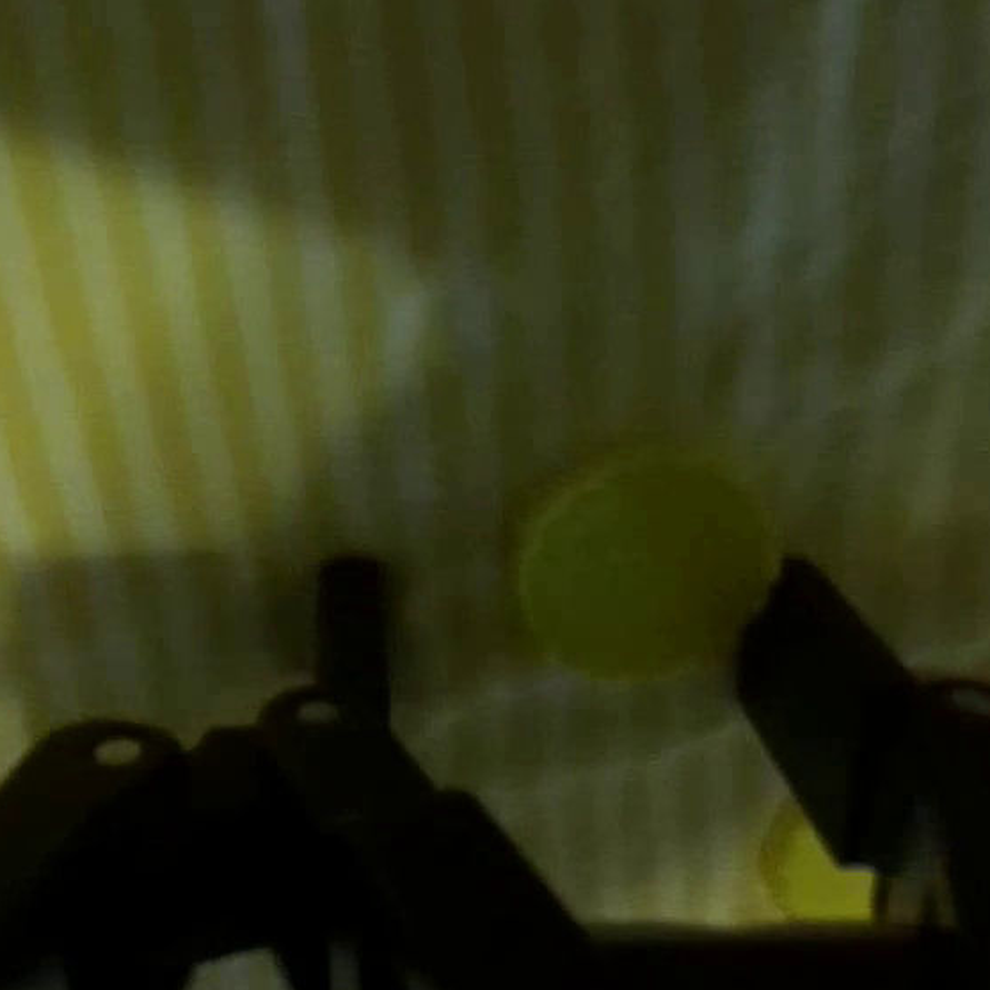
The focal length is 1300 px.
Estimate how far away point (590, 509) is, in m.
0.15
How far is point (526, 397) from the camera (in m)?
0.15
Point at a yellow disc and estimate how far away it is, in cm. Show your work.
Location: (646, 553)
Edge pixels: (520, 595), (772, 534)
Size in pixels = √((772 - 520)² + (595 - 534)²) = 259 px
Real size ≈ 3.0 cm
Distance from the camera = focal length × real size / size in pixels = 1300 × 3.0 / 259 = 15.1 cm
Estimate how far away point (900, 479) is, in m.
0.15
